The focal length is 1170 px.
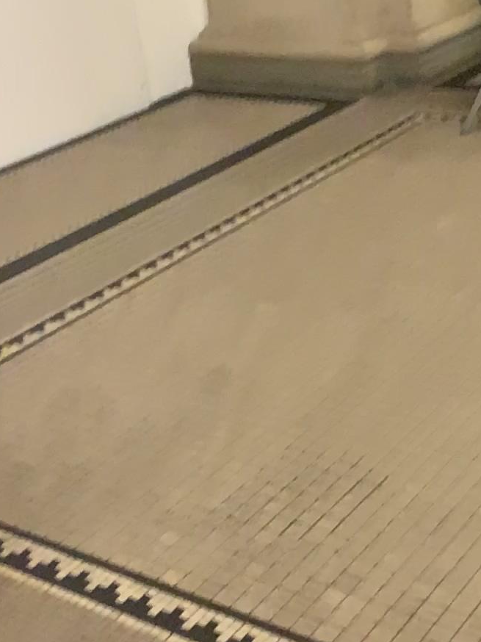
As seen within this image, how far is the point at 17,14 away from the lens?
4871 mm

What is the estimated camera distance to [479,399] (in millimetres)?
2676

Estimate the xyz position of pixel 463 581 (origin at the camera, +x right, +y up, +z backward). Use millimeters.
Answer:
(405, -472, -2095)

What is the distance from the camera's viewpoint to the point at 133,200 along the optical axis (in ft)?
14.2

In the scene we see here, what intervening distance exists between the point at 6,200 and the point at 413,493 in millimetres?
2631

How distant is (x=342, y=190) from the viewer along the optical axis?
4.15 meters

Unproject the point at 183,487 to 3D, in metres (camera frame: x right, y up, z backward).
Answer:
(-0.12, -0.36, -2.52)

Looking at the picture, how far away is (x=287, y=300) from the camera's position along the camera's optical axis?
11.0ft

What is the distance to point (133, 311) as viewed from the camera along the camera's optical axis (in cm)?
343

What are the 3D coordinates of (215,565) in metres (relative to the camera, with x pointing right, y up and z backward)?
(-0.05, -0.47, -2.26)

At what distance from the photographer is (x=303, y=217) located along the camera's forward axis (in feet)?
12.9

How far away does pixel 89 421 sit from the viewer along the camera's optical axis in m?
2.85

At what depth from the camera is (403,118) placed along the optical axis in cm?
489
